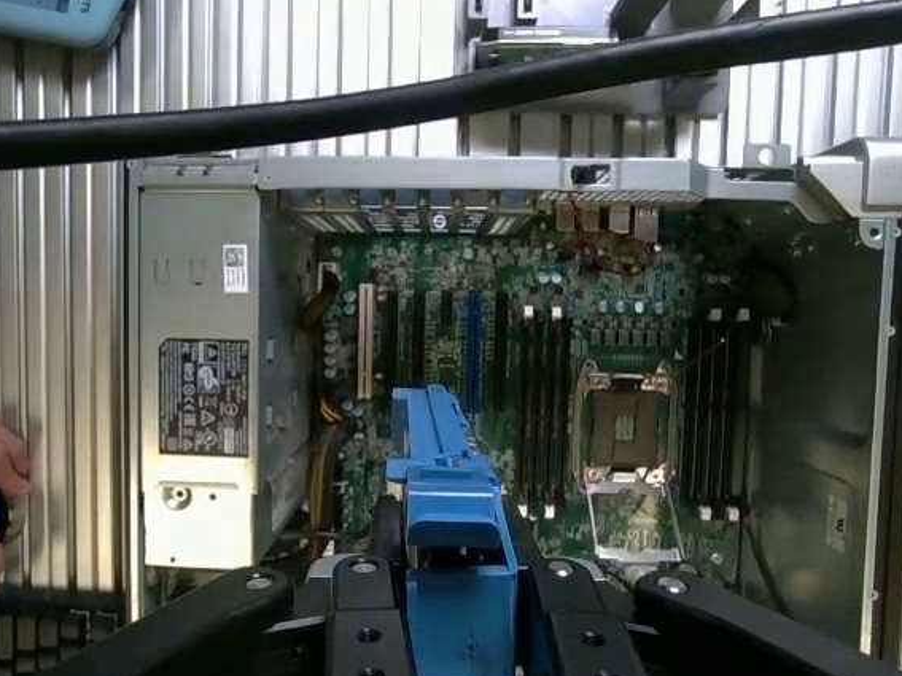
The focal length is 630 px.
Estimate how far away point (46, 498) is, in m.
0.532
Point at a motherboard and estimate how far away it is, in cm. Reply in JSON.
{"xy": [584, 333], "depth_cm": 47.5}
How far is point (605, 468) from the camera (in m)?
0.478
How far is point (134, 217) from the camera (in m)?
0.335
